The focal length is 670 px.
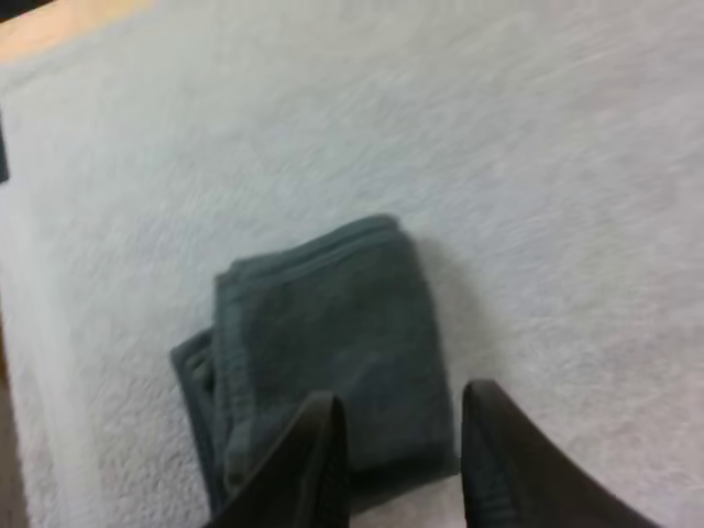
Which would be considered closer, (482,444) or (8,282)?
(482,444)

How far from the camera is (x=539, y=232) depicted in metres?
0.405

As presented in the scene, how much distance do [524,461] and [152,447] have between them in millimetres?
397

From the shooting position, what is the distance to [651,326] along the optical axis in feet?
1.243

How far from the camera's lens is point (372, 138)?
44.5cm

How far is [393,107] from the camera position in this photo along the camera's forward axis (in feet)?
1.467

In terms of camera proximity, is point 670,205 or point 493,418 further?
point 670,205

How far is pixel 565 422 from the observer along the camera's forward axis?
37.7 centimetres

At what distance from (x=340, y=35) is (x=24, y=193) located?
0.846ft

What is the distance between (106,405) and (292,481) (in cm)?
41.1

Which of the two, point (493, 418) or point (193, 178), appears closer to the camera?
point (493, 418)

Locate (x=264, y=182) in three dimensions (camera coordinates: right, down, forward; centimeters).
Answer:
(-6.9, -6.4, 45.6)

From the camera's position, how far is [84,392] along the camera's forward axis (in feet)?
1.474

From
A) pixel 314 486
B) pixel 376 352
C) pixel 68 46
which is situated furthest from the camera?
pixel 68 46

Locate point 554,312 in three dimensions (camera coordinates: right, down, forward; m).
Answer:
(0.110, 0.022, 0.392)

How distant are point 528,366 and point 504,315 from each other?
0.033 metres

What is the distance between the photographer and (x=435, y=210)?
0.423 meters

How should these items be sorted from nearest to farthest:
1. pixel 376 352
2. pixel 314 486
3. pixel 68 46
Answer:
pixel 314 486 → pixel 376 352 → pixel 68 46

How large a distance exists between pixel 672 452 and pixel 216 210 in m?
0.316

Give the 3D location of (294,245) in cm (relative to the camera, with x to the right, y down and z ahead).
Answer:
(-4.8, -2.0, 43.9)

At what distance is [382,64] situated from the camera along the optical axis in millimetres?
457

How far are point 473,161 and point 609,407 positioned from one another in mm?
168

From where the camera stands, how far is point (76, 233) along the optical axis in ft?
1.574
